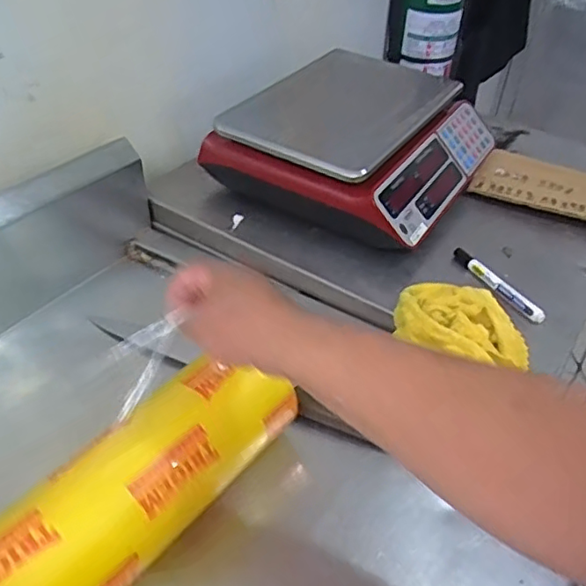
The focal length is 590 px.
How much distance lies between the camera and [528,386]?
0.331 m

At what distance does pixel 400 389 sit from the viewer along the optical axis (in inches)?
14.44

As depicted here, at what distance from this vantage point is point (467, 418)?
350 millimetres

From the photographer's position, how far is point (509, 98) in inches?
84.61

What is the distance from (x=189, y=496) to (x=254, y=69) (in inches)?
28.64

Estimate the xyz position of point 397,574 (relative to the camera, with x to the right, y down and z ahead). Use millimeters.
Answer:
(89, 240, 501)

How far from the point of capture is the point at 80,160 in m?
0.720

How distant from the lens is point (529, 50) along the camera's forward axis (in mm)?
2086

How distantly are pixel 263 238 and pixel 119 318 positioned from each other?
208 millimetres

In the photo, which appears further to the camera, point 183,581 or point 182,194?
point 182,194

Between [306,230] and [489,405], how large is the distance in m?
0.467

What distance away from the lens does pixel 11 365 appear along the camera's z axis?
26.63 inches

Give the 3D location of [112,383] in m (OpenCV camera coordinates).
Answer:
(-0.205, 0.102, 0.667)

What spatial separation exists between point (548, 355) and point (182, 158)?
60.1 centimetres

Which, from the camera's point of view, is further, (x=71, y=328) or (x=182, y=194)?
(x=182, y=194)

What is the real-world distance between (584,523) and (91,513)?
329 millimetres

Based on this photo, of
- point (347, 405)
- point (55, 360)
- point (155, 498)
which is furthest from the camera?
point (55, 360)

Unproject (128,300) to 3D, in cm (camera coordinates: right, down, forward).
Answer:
(-20.7, 0.9, 73.9)

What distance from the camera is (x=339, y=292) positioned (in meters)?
0.694

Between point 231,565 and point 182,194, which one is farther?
point 182,194

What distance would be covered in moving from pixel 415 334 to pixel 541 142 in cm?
58.5

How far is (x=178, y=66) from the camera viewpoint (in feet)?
2.893

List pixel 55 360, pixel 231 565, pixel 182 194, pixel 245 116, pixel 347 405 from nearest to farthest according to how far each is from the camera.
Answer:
pixel 347 405 < pixel 231 565 < pixel 55 360 < pixel 245 116 < pixel 182 194
